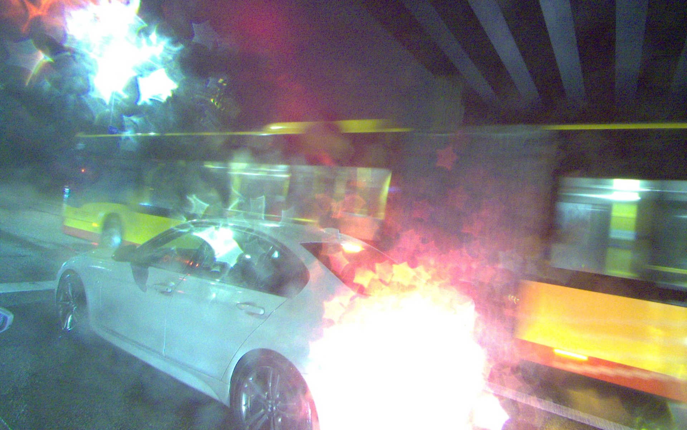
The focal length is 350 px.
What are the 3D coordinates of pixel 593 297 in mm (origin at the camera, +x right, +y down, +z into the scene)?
(2542, 723, 3619)

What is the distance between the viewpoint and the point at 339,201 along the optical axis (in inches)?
311

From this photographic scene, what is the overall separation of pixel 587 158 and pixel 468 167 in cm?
121

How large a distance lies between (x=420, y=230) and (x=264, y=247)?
8.00 ft

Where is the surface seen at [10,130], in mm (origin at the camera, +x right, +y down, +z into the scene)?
(-49815, -13482, 52645)

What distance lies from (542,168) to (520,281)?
1.24 metres

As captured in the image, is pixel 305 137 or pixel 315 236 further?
pixel 305 137

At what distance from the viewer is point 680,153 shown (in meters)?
3.28

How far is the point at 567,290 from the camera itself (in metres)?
3.71

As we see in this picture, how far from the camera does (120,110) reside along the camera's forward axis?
24550mm

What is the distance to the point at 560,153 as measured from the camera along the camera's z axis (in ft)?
12.8

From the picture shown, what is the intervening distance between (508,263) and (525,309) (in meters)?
0.51

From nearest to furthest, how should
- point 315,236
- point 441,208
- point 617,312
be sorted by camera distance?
point 315,236 < point 617,312 < point 441,208

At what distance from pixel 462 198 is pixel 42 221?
15.7m

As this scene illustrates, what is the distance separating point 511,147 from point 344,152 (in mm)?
2281

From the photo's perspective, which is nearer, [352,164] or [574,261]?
[574,261]

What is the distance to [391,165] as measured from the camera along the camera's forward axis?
479 centimetres

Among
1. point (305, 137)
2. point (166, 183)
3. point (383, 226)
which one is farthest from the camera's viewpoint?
point (166, 183)

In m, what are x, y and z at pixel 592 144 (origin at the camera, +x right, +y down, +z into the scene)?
(2.56, -0.80, 3.66)

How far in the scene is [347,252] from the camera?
115 inches

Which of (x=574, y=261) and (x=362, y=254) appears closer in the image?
(x=362, y=254)

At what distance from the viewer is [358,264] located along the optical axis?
9.85ft

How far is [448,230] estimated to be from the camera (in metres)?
4.39
